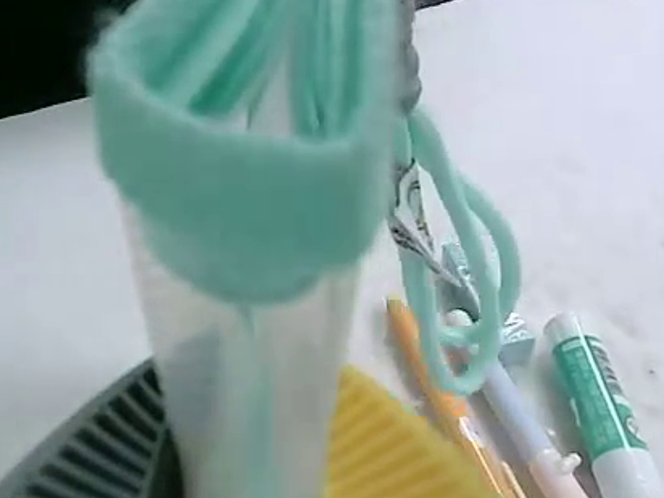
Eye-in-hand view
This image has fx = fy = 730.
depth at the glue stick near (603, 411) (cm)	26.5
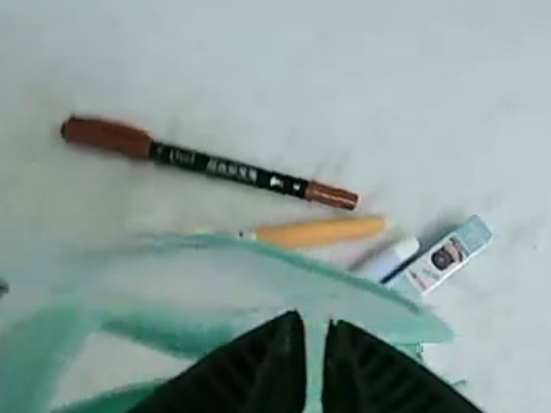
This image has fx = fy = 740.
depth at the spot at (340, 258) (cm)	35.2
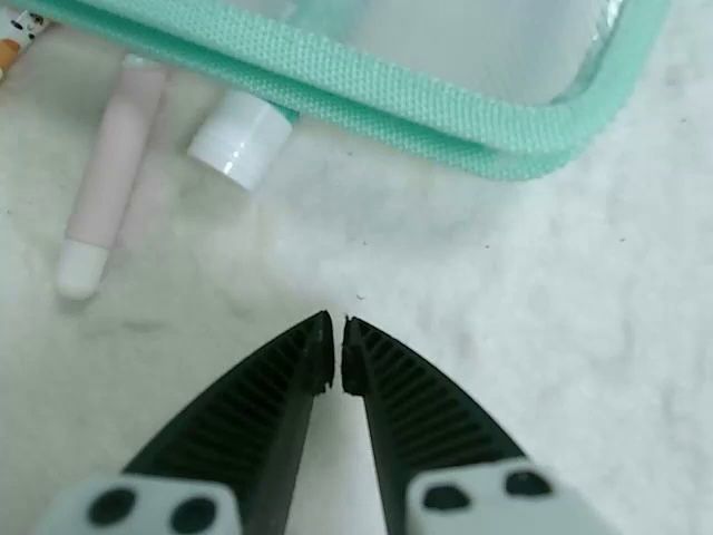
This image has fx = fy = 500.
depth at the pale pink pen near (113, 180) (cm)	14.9
